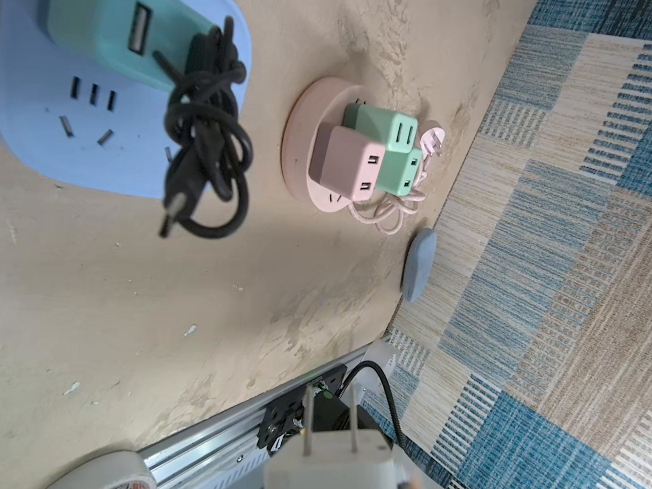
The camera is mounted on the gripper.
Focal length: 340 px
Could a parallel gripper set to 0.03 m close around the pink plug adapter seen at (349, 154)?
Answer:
No
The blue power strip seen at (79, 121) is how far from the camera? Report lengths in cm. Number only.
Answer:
14.1
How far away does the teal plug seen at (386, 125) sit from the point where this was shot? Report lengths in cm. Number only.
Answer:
25.6
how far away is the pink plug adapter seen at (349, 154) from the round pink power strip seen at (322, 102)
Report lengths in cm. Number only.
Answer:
4.3
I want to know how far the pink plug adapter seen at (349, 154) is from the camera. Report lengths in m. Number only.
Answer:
0.247
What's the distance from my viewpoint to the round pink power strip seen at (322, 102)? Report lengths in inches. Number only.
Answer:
9.9
